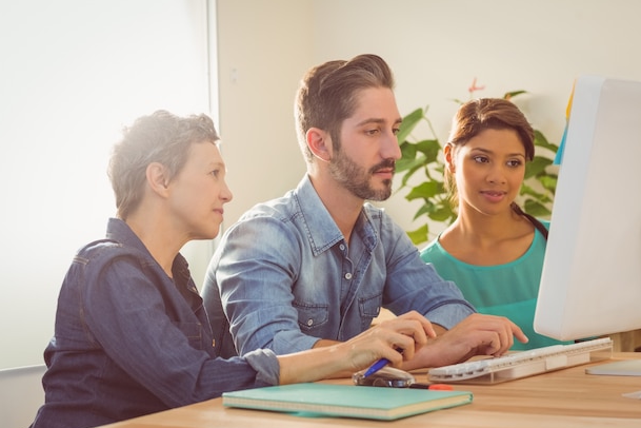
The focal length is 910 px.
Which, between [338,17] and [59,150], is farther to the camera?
[338,17]

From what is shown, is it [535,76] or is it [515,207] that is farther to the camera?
[535,76]

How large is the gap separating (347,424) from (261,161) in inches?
124

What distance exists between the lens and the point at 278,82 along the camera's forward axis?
4329 millimetres

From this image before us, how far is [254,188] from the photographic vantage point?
4.12 m

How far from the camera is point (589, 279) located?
4.16 ft

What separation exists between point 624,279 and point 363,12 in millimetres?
3406

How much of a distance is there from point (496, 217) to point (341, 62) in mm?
730

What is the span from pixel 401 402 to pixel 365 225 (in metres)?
1.05

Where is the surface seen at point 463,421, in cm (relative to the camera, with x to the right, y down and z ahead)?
(17, 25, 110)

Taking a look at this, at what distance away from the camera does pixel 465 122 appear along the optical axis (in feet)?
8.65

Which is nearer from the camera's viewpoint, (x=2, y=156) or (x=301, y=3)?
(x=2, y=156)

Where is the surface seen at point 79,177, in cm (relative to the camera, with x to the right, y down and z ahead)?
(-85, -13, 320)

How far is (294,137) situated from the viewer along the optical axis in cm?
442

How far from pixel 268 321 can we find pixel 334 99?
65 centimetres

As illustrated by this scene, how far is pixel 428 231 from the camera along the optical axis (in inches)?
170

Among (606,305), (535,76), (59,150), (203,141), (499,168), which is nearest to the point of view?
(606,305)

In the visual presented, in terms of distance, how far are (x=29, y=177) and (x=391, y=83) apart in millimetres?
1376

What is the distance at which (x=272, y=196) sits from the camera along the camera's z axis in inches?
167

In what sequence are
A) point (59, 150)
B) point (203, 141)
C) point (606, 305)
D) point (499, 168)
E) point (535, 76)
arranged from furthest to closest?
1. point (535, 76)
2. point (59, 150)
3. point (499, 168)
4. point (203, 141)
5. point (606, 305)

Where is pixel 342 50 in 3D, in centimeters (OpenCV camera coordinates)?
(11, -83, 459)

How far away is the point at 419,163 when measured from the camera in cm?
405

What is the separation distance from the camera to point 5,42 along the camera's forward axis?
9.58 feet
